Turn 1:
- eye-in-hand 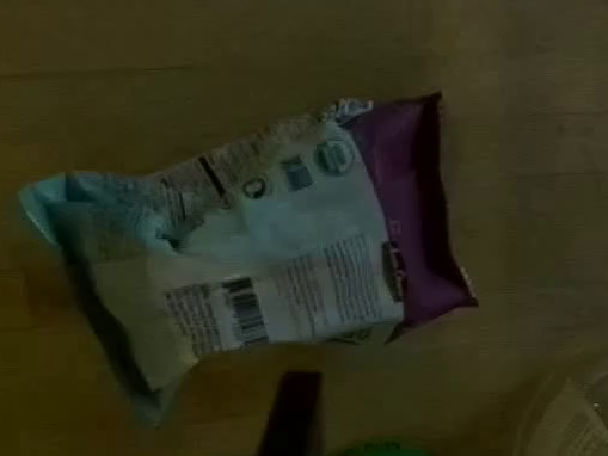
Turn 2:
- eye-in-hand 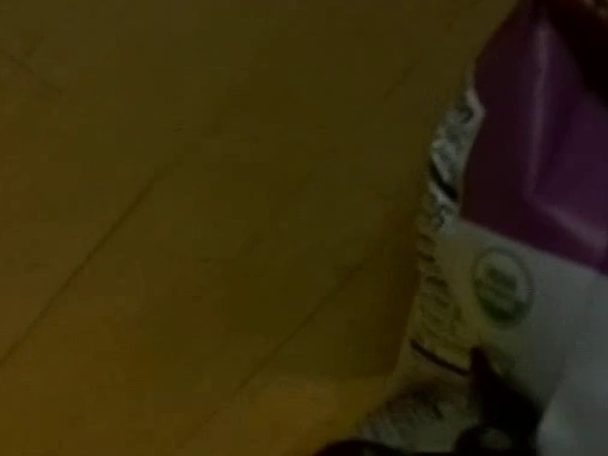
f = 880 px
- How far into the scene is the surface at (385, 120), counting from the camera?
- 17.3 centimeters, roughly.
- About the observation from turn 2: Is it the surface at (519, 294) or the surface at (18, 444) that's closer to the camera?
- The surface at (519, 294) is nearer.
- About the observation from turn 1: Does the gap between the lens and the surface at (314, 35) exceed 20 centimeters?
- yes
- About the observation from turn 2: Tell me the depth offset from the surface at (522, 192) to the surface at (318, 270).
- It's 5.6 centimeters deeper.
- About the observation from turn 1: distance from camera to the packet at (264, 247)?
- About 28.2 centimeters from the camera.
